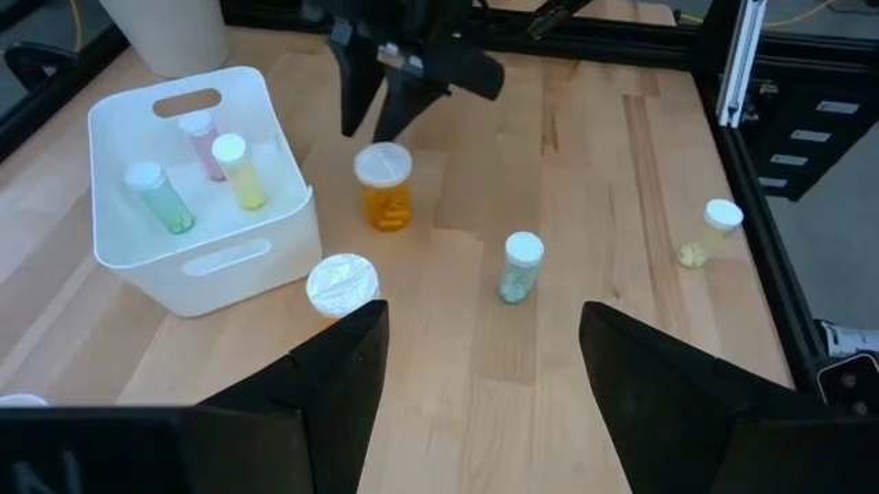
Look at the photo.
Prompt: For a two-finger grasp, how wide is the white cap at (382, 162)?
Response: 4.5 cm.

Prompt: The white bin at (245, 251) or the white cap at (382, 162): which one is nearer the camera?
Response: The white bin.

